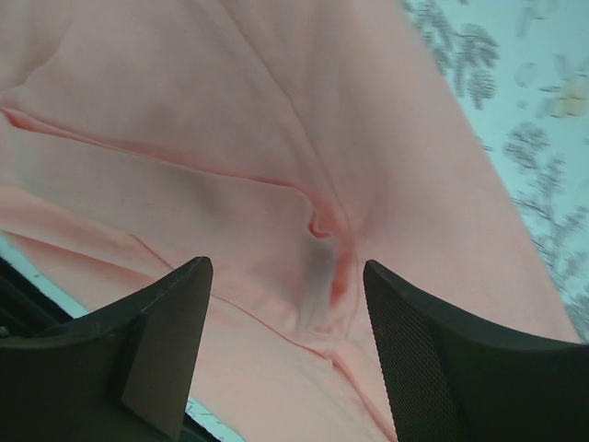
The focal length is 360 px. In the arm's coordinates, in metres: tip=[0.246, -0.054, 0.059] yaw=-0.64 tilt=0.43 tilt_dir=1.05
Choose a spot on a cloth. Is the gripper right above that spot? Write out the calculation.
Cloth: pixel (289, 142)
Spot straight below the gripper: (289, 221)
Offset right in the picture ≈ -0.001 m
Offset up in the picture ≈ 0.042 m
Picture right, in the arm's axes = (cos(yaw), sin(yaw)) = (cos(-0.64), sin(-0.64)) = (0.802, -0.597)
Picture up, in the arm's axes = (-sin(yaw), cos(yaw)) = (0.597, 0.802)
Move = offset right × picture right + offset up × picture up = -0.001 × (0.802, -0.597) + 0.042 × (0.597, 0.802) = (0.024, 0.034) m
New position = tip + move = (0.246, -0.054) + (0.024, 0.034) = (0.270, -0.020) m
Distance to move = √(0.024² + 0.034²) = 0.042 m
Lined up (within 0.02 m)? 0.042 ≥ 0.02, so no
